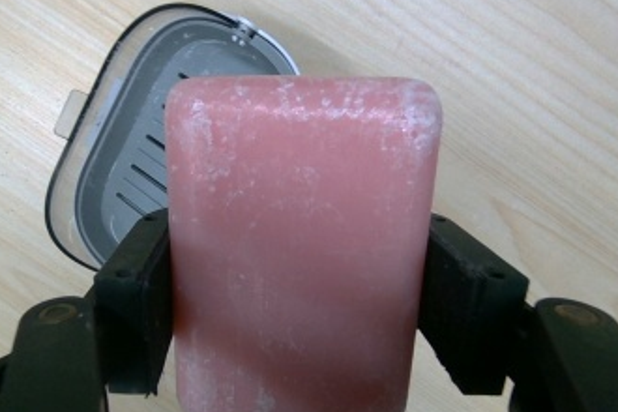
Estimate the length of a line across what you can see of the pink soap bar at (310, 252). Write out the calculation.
True span: about 5.0 cm
Opposite edges: (172, 250), (425, 255)
Span in the image = sqrt((425 - 172)^2 + (255 - 250)^2) = 253 px
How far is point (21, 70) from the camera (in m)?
0.221
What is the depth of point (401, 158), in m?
0.072
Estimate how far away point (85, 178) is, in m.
0.194
